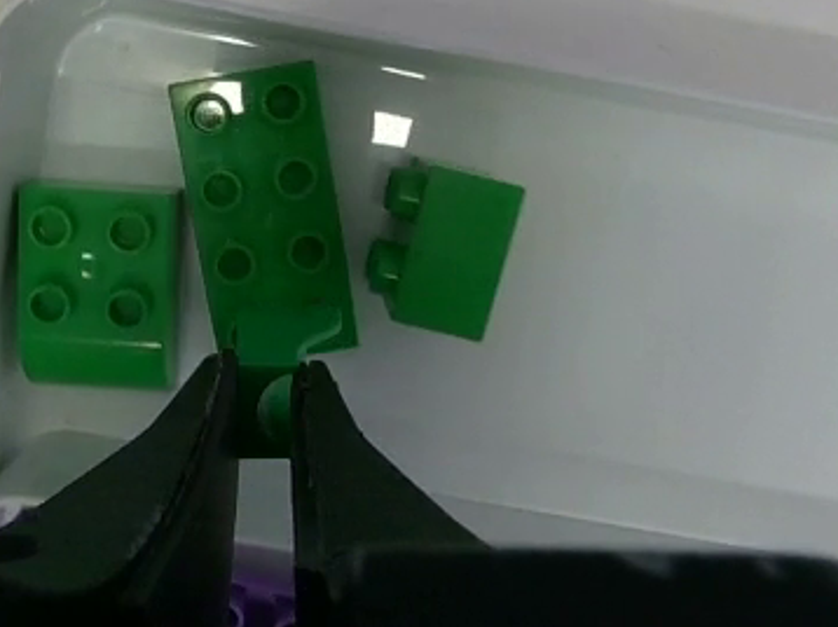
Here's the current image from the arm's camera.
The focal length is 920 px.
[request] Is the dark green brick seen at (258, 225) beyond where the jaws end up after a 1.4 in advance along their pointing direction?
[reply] yes
